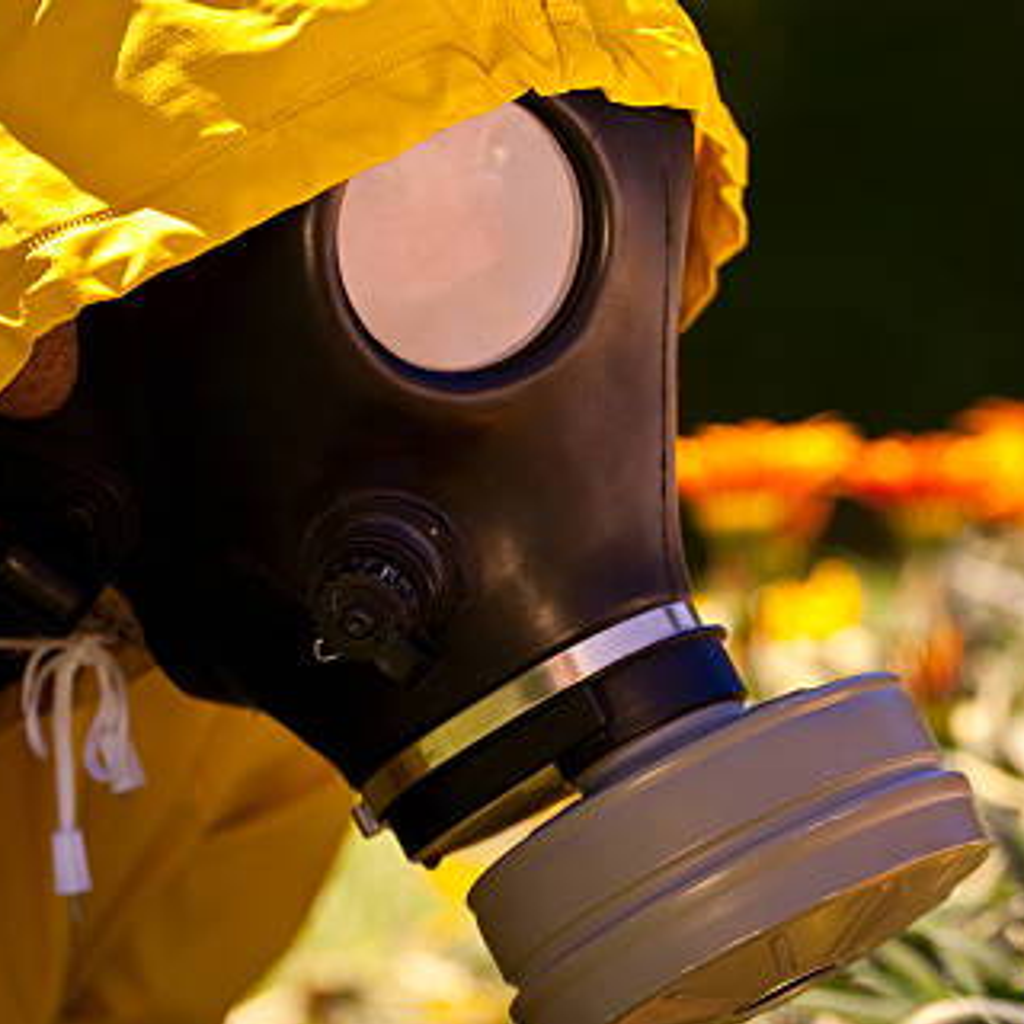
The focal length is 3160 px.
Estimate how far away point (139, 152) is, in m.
0.638
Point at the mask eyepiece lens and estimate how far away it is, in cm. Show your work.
Position in the image: (462, 241)
Edges: (379, 344), (552, 136)
Span in the image = √((552 − 379)² + (344 − 136)²) = 271 px
Physical span ≈ 5.7 cm
Depth = focal length × physical span / span in the image = 3160 × 5.7 / 271 = 66.5 cm
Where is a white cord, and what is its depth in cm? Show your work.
Position in the image: (97, 740)
Edges: (62, 638), (88, 888)
Span in the image = √((88 − 62)² + (888 − 638)²) = 251 px
Physical span ≈ 5.9 cm
Depth = focal length × physical span / span in the image = 3160 × 5.9 / 251 = 74.3 cm
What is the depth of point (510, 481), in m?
0.682
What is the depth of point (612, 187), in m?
0.683
